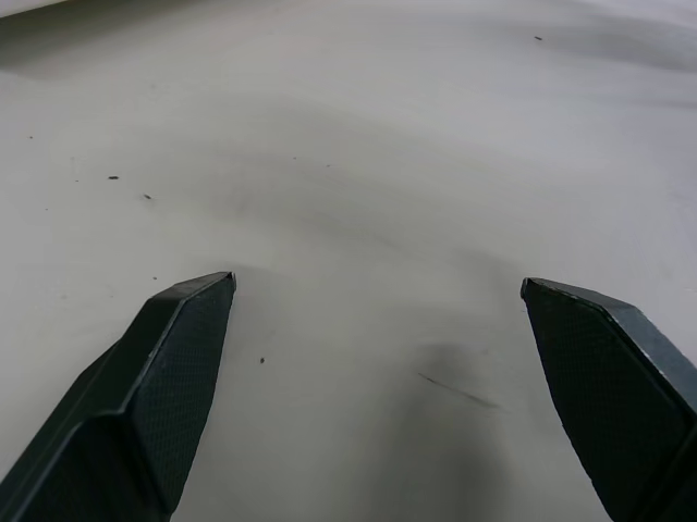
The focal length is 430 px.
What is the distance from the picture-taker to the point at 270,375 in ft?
0.317

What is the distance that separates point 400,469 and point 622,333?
0.049 metres

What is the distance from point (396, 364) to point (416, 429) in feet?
0.050

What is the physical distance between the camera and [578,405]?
76mm

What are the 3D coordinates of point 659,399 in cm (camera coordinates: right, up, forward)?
(4.4, -1.9, 5.9)

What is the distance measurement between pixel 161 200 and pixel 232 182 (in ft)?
0.072

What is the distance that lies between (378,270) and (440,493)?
57 millimetres

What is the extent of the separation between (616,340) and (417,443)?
45 mm

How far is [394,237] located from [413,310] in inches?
1.02

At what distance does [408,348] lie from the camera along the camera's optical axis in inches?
4.12

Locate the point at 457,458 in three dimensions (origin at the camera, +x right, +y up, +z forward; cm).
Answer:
(2.3, -4.1, 8.9)

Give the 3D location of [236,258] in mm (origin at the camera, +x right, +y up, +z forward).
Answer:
(-30, 2, 117)

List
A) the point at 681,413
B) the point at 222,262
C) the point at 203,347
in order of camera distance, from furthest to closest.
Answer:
the point at 222,262 → the point at 203,347 → the point at 681,413

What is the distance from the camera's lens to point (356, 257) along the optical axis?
0.400 feet

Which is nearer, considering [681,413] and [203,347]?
[681,413]

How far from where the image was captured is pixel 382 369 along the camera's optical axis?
0.101m

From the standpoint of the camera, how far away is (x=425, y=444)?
0.297 ft

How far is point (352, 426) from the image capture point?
0.091m

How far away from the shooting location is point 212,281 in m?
0.088

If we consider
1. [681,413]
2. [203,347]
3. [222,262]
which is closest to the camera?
[681,413]

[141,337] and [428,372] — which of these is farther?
[428,372]

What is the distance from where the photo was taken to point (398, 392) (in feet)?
0.320

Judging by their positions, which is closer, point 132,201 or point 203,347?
point 203,347
